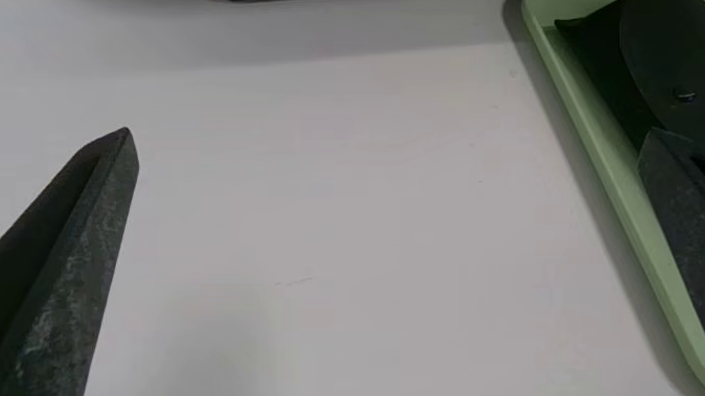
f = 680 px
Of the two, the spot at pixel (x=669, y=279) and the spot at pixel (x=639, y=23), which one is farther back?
spot at pixel (x=639, y=23)
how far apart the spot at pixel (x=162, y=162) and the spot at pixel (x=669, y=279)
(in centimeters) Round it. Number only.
23
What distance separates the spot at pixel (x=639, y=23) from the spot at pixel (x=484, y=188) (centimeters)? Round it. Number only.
12
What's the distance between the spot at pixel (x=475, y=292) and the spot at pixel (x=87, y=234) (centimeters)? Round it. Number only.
22
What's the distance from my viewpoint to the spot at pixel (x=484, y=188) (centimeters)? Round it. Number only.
32
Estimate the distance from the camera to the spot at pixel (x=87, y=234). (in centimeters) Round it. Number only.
9
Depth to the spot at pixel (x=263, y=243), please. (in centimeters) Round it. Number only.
30
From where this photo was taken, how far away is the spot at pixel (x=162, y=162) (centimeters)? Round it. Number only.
31
